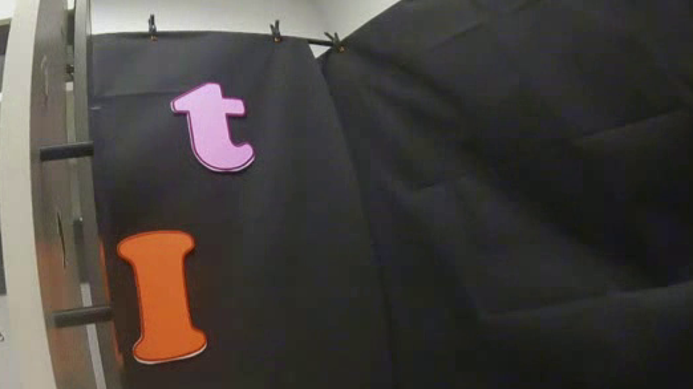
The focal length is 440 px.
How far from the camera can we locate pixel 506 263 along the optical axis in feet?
2.985

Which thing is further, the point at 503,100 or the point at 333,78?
the point at 333,78

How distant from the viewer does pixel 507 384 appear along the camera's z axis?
83.4 cm

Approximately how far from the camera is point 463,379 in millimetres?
920

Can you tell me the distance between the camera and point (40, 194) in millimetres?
176

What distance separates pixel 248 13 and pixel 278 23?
204 millimetres

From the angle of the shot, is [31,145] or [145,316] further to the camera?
[145,316]

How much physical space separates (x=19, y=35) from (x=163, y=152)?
90.1 cm

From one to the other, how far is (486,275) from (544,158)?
1.080 feet

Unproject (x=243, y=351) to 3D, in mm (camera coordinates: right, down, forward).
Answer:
(-239, 427, 937)

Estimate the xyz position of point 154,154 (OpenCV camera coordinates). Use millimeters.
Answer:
(-476, -134, 1016)

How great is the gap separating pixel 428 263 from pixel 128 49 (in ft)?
3.570

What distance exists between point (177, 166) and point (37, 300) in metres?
0.955

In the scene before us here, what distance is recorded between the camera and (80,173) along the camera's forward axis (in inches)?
14.96

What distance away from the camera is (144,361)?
815 mm

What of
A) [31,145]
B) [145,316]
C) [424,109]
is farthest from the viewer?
[424,109]

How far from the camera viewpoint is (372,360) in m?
1.080

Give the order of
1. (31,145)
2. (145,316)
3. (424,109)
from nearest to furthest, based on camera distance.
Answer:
(31,145)
(145,316)
(424,109)

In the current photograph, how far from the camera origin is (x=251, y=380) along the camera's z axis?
3.014ft

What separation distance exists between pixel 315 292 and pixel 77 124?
81.4 cm

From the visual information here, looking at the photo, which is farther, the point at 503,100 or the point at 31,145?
the point at 503,100

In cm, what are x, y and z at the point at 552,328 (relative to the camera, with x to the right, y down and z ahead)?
(45.9, 26.8, 79.5)

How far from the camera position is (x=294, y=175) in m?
1.191
